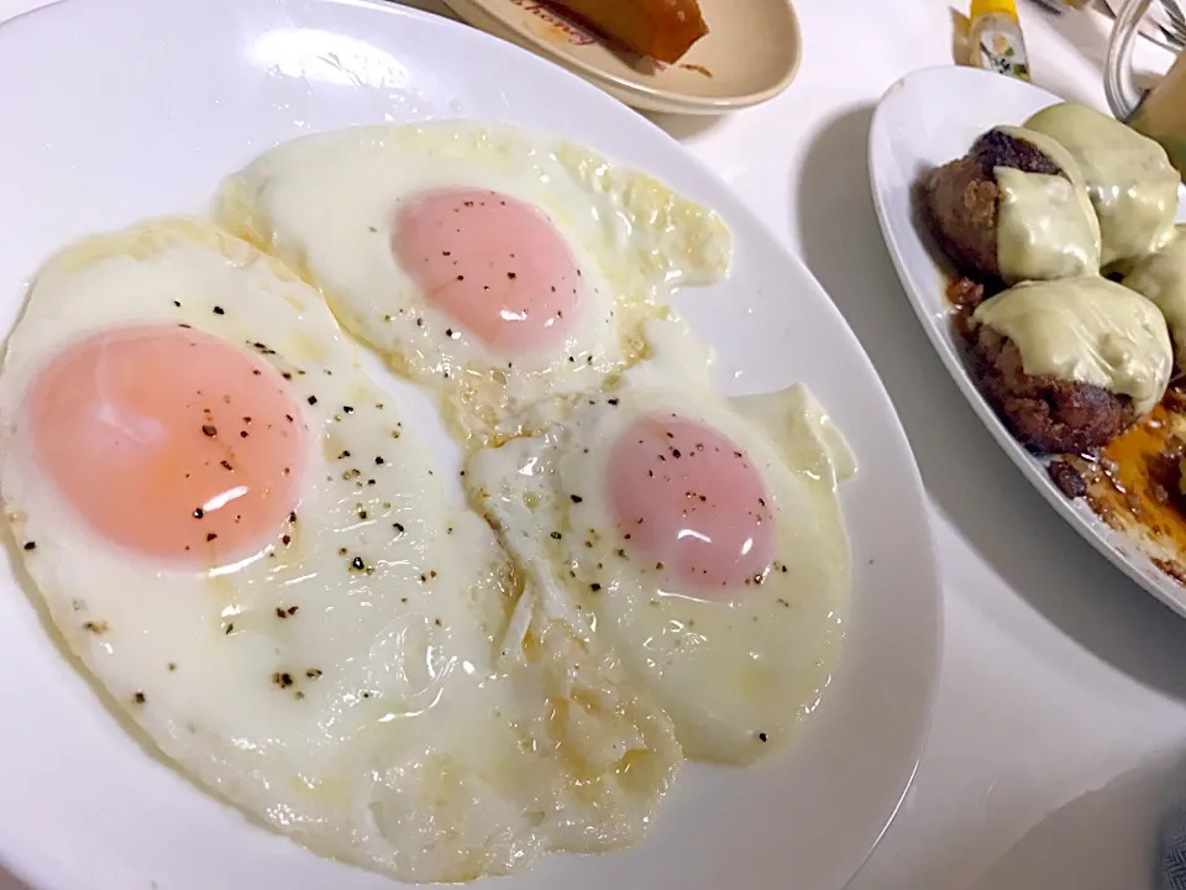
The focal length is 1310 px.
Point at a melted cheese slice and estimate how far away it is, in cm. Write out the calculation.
Location: (1086, 335)
Endpoints: (985, 300), (1173, 365)
Span in pixels = sqrt((1173 - 985)^2 + (365 - 300)^2) = 199 px
Actual span ≈ 4.5 cm
Distance from the camera = focal length * actual span / span in pixels = 1310 * 4.5 / 199 = 29.6 cm
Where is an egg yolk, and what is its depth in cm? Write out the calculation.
Location: (169, 443)
Endpoints: (33, 383), (295, 500)
Span in pixels = sqrt((295 - 33)^2 + (500 - 383)^2) = 287 px
Actual span ≈ 4.5 cm
Distance from the camera = focal length * actual span / span in pixels = 1310 * 4.5 / 287 = 20.5 cm
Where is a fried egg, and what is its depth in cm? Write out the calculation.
Location: (478, 255)
Endpoints: (222, 203), (719, 277)
Span in pixels = sqrt((719 - 222)^2 + (277 - 203)^2) = 502 px
Actual span ≈ 9.7 cm
Distance from the camera = focal length * actual span / span in pixels = 1310 * 9.7 / 502 = 25.3 cm
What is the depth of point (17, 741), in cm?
18.2
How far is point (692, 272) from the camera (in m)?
0.281
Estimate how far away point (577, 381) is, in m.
0.257
